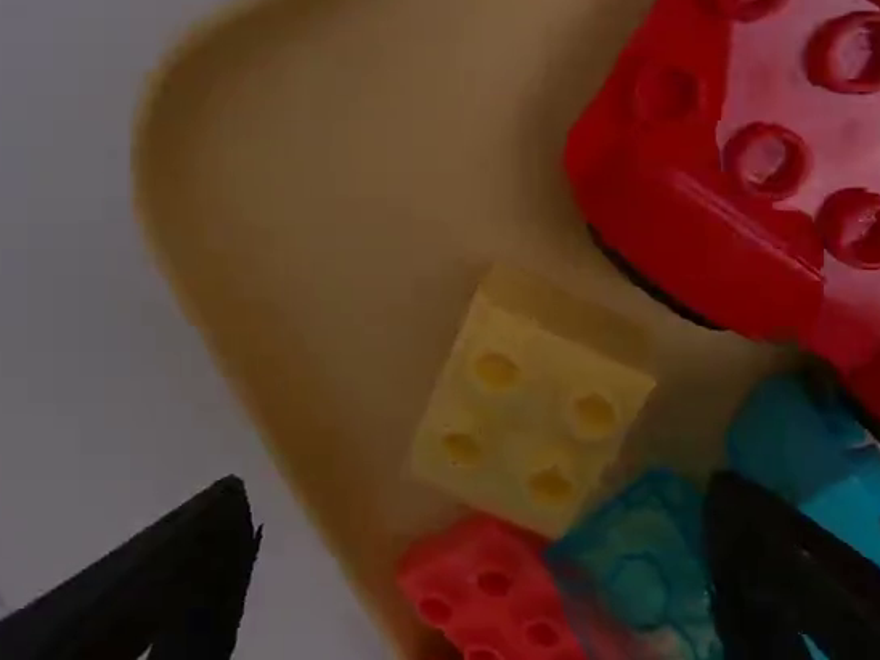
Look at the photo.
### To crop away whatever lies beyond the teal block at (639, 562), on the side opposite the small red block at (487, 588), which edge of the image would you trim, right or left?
right

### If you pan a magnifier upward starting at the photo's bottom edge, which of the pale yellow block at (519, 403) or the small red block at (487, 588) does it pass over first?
the small red block

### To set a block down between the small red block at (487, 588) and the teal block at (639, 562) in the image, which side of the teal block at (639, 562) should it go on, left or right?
left

